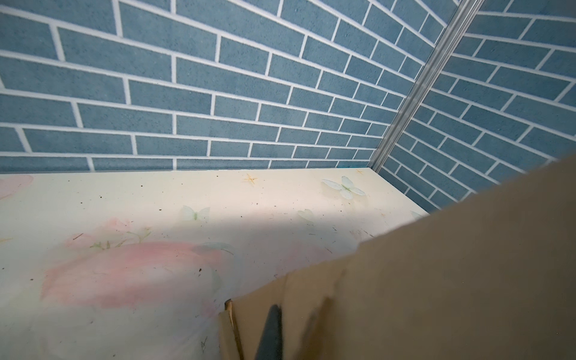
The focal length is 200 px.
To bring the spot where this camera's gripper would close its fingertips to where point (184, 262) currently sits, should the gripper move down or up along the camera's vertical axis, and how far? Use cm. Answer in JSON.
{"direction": "down", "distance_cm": 2.4}

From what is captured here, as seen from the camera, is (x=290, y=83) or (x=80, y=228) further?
(x=290, y=83)

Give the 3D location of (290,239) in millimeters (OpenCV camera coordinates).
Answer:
(17, 66, 327)

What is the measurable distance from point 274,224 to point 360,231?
178 millimetres

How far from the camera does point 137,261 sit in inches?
9.15

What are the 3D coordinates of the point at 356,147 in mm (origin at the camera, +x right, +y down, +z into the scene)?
(246, -147, 649)

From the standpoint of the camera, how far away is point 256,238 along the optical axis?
307mm

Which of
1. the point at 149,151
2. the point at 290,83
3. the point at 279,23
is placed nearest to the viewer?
the point at 279,23

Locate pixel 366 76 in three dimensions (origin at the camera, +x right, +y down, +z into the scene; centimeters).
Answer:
(21.5, -27.6, 49.8)

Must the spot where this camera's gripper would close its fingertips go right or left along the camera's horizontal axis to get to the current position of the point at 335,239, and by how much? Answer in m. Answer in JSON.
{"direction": "right", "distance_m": 0.100}

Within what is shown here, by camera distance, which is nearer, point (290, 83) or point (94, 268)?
point (94, 268)

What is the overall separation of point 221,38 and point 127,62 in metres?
0.137

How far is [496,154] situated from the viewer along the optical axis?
488mm

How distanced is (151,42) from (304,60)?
0.857 feet

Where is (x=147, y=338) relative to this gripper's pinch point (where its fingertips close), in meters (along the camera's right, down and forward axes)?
(-0.120, 0.069, 0.089)

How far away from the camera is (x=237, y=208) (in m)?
0.345

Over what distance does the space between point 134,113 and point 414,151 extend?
732 millimetres

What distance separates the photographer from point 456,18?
0.514 m

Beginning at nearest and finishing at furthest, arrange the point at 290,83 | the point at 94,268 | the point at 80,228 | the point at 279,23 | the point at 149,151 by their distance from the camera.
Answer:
the point at 94,268 → the point at 80,228 → the point at 279,23 → the point at 149,151 → the point at 290,83

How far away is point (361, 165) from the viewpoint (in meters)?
0.734

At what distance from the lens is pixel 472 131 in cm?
52.2

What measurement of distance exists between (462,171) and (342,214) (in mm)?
391

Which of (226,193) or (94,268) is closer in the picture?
(94,268)

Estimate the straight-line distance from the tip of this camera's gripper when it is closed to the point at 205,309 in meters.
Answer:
0.157

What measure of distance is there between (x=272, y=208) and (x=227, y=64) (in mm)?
245

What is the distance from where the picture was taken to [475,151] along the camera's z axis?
20.42 inches

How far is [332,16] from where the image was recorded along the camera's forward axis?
37.4 centimetres
